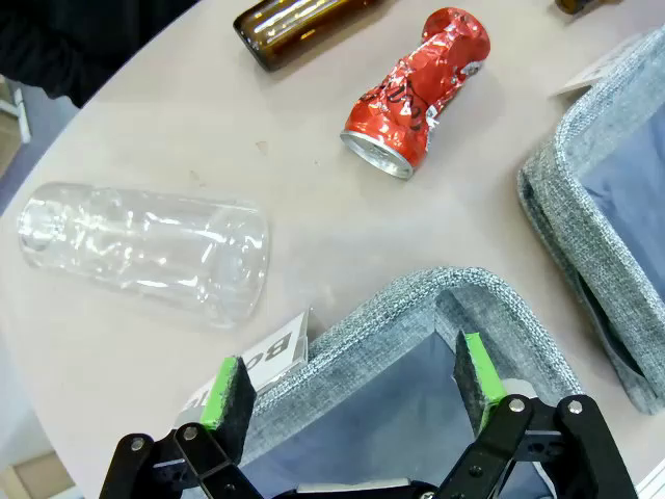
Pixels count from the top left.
(1) What's the straight distance from the crushed red can at column 416, row 88 over to the spot at pixel column 243, row 398? A rough figure will do.
Solution: 19 cm.
(2) Between the Bottle basket at column 416, row 301 and the crushed red can at column 416, row 88, which is at greater depth?
Solution: The crushed red can.
(3) what depth is the spot at pixel column 587, row 333 at
A rough figure will do.
Solution: 22 cm.
